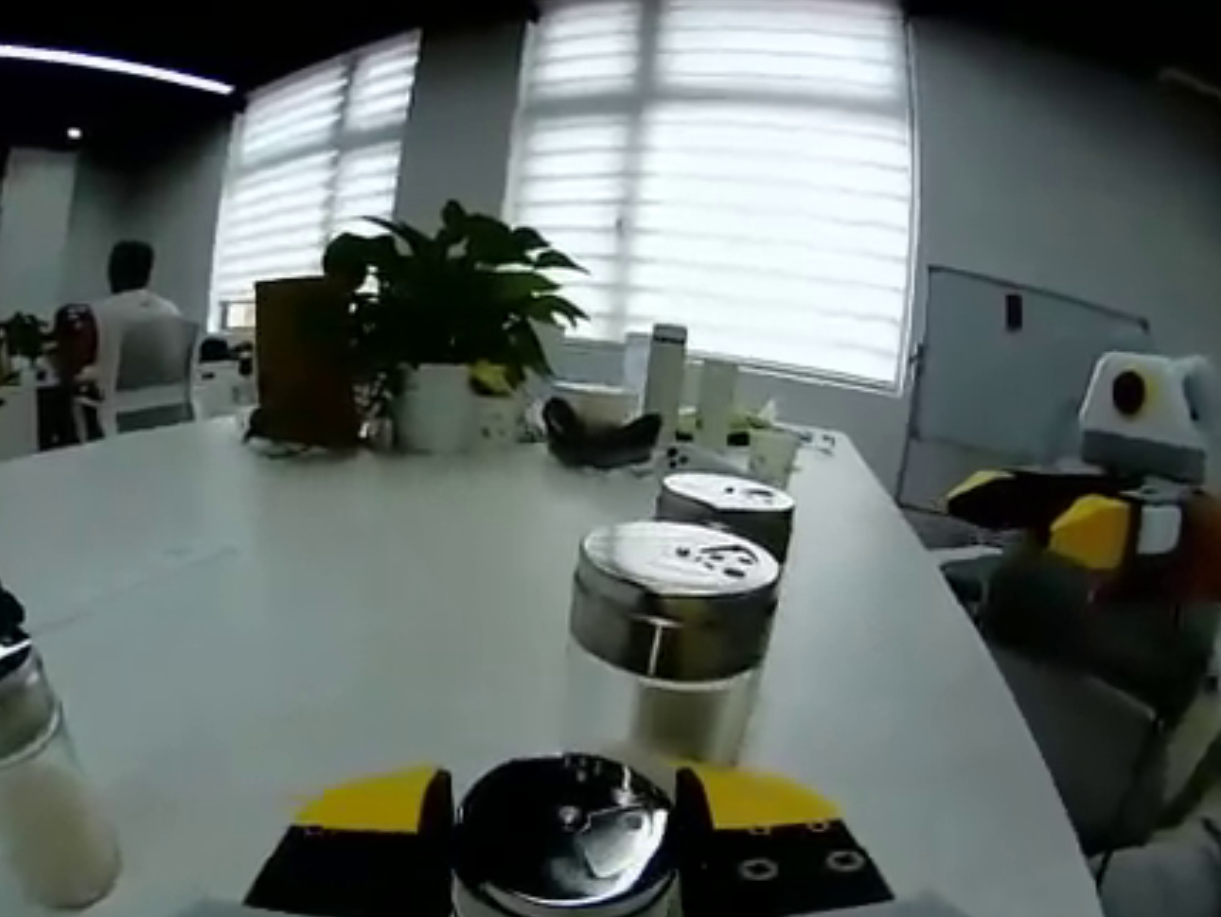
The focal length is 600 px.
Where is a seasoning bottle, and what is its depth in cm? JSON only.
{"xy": [674, 600], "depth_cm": 12.9}
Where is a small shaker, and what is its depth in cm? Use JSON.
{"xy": [736, 503], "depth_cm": 20.8}
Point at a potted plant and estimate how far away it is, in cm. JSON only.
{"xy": [458, 296], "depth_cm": 78.5}
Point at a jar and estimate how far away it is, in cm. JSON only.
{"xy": [560, 850], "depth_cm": 9.4}
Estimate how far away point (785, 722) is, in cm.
27.5
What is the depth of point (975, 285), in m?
1.503
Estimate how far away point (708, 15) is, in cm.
184.3
